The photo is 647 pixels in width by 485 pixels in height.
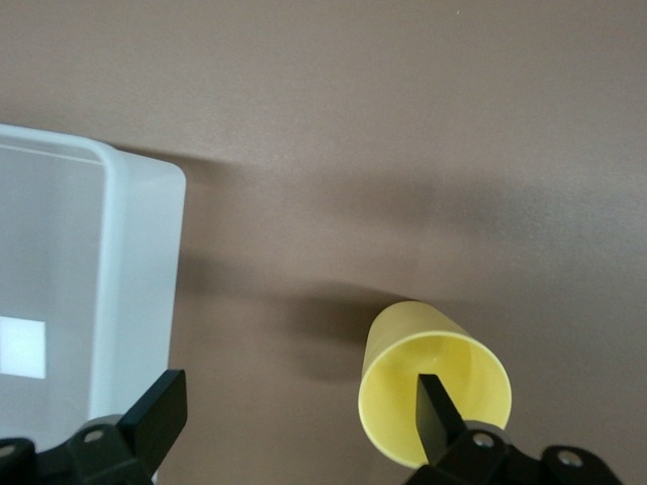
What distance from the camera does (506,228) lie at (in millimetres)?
262

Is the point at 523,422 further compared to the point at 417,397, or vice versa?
the point at 523,422

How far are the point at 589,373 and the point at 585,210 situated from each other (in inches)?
4.61

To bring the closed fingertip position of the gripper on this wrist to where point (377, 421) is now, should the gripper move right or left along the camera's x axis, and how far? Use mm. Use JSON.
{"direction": "right", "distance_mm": 39}

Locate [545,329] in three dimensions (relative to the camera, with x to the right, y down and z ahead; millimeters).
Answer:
(154, 58, 273)

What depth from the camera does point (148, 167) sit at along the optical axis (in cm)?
20.4

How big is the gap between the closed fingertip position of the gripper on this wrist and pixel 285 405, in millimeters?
140

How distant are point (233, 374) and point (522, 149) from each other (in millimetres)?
254

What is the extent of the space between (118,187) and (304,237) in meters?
0.127

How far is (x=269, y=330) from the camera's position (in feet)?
0.923

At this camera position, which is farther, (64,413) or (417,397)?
(64,413)

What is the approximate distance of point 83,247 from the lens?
275 mm

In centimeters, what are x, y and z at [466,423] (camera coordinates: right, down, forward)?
(4.3, 5.5, 12.1)

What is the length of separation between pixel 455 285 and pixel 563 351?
9.2 cm

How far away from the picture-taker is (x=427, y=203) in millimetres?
262

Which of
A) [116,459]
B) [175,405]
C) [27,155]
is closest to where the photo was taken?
[116,459]

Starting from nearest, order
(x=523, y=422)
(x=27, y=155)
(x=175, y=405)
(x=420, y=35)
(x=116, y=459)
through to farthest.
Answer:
(x=116, y=459)
(x=175, y=405)
(x=420, y=35)
(x=27, y=155)
(x=523, y=422)

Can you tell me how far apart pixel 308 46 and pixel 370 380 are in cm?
21.1

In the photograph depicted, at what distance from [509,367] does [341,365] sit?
0.120 metres

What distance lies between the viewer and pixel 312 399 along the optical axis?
0.289 meters

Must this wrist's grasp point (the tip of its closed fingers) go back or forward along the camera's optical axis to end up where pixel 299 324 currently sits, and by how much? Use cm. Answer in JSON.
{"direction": "forward", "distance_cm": 11.5}

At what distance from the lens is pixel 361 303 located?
0.903ft

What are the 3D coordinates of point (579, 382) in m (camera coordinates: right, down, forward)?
(0.182, 0.097, 0.279)

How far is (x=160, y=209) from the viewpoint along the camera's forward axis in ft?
0.728

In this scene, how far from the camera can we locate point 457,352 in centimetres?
26.0

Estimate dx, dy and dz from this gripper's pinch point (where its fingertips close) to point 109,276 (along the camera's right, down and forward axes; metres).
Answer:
(-0.087, -0.049, 0.010)
